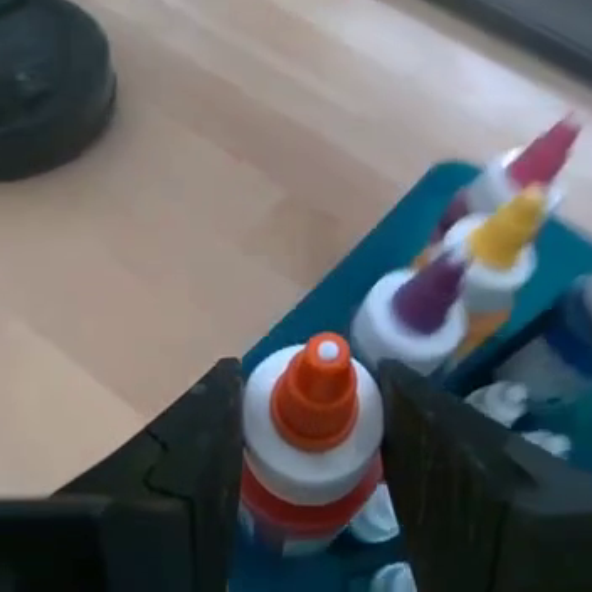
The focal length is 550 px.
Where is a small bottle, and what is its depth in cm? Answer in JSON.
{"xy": [409, 325], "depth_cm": 14.0}
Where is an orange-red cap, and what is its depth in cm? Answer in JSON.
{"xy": [315, 397], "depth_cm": 9.2}
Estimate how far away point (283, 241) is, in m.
0.28
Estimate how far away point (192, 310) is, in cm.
24.6
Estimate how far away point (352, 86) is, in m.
0.35
